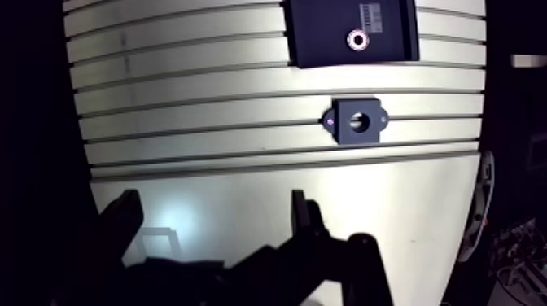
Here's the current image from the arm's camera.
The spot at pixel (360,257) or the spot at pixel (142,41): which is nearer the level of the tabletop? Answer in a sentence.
The spot at pixel (142,41) is lower.
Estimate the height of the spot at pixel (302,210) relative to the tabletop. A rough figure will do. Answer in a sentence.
It's 387 mm up.
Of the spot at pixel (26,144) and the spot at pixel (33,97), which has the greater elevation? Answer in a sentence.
The spot at pixel (26,144) is higher.
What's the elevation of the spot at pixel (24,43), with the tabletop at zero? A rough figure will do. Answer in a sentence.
Its height is 42 mm.
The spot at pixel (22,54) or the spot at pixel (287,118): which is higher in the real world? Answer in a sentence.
It's the spot at pixel (22,54).
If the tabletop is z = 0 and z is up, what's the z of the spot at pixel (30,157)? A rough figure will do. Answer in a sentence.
It's 64 mm up.
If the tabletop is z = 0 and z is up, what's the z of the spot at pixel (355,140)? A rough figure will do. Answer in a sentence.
Its height is 21 mm.
